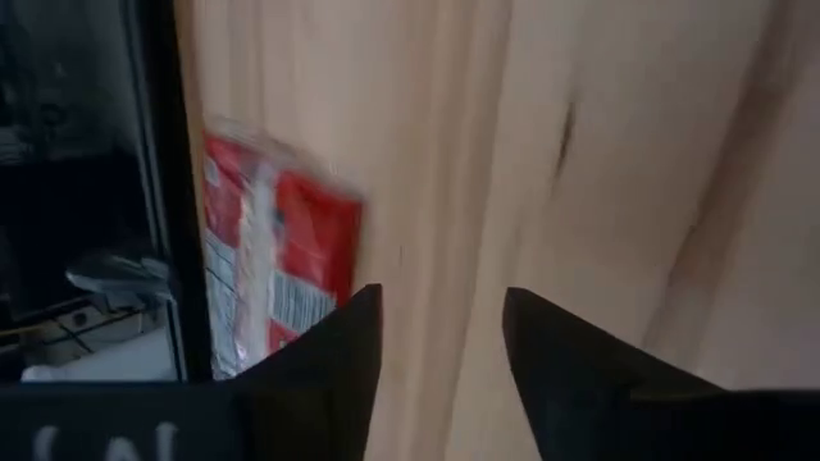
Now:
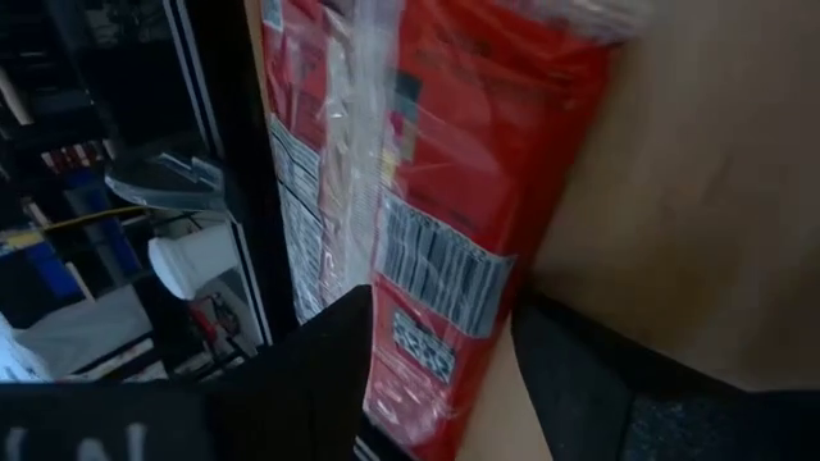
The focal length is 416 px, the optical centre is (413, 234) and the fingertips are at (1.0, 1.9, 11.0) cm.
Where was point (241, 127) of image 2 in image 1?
[182, 238]
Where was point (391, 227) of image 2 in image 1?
[275, 288]
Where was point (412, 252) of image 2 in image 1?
[287, 300]
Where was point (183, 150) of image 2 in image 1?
[134, 254]
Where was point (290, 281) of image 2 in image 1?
[210, 343]
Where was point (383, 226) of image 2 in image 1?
[271, 288]
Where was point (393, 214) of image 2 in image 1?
[276, 280]
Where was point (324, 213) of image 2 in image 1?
[238, 286]
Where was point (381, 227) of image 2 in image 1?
[270, 288]
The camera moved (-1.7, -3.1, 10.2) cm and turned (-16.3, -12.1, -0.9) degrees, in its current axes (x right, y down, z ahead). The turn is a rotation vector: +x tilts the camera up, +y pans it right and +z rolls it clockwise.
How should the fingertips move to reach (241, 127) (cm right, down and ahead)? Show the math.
In image 1: (182, 238)
Lens distortion: small
Without the rotation = (182, 238) rotated by (16.3, 12.1, 0.9) degrees = (281, 118)
Disparity in x = 281 - 241 = 40 px
Pixels from centre = 281 - 413 = -132 px
Depth = (focal length × move right - pixels from centre × move ahead) / disparity = (416 × (-1.7) - (-132) × 10.2) / 40 = (-707.2 - (-1346.4)) / 40 = 639.2 / 40 = 16.0 cm
Right of the camera = (x - centre x) × depth / focal length = (241 - 413) × 16.0 / 416 = -6.6 cm
Down from the camera = (y - centre y) × depth / focal length = (127 - 234) × 16.0 / 416 = -4.1 cm
From the fingertips = (right, down, depth) - fingertips = (-6.6, -4.1, 16.0) - (1.0, 1.9, 11.0) = (-7.6, -6.0, 5.0) cm
If I closed now, would that point be between the fingertips? no
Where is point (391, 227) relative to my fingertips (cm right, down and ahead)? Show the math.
In image 1: (275, 288)
Lens distortion: small
Without the rotation = (275, 288) rotated by (16.3, 12.1, 0.9) degrees = (368, 167)
Disparity in y = 167 - 227 = -60 px
Pixels from centre = 167 - 234 = -67 px
Depth = (focal length × move down - pixels from centre × move ahead) / disparity = (416 × (-3.1) - (-67) × 10.2) / (-60) = (-1289.6 - (-683.4)) / (-60) = -606.2 / (-60) = 10.1 cm
Right of the camera = (x - centre x) × depth / focal length = (391 - 413) × 10.1 / 416 = -0.5 cm
Down from the camera = (y - centre y) × depth / focal length = (227 - 234) × 10.1 / 416 = -0.2 cm
From the fingertips = (right, down, depth) - fingertips = (-0.5, -0.2, 10.1) - (1.0, 1.9, 11.0) = (-1.5, -2.1, -0.9) cm
If I closed now, would that point be between the fingertips? no
